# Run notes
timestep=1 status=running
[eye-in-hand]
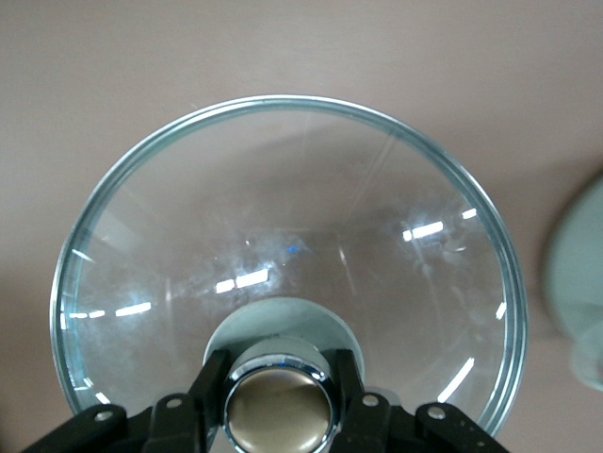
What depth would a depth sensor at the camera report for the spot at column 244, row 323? 168 millimeters from the camera.
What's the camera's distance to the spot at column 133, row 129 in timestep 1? I'd say 364 millimeters.
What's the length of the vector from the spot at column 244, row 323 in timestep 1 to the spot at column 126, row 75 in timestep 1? Around 301 millimeters, point to point.
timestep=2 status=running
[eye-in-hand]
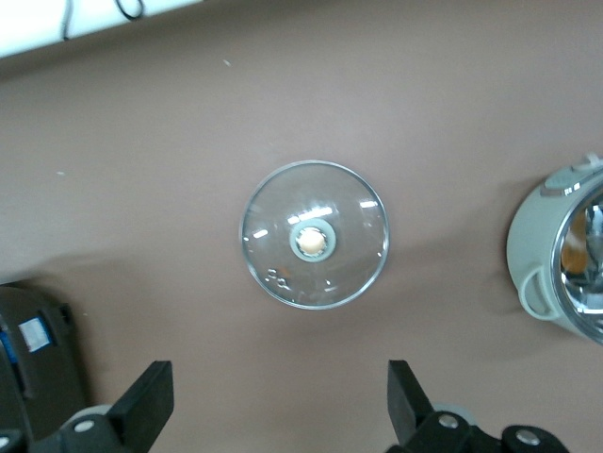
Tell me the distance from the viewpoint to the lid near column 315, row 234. Around 566 millimeters.
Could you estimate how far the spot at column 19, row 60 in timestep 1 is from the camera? Looks like 348 millimeters.
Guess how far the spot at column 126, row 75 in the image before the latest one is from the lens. Maybe 349 millimeters.
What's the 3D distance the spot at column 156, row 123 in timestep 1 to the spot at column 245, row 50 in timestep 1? Approximately 113 millimeters.
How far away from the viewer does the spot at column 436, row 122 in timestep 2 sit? About 556 millimeters from the camera.
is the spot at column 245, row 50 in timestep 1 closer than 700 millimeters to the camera Yes
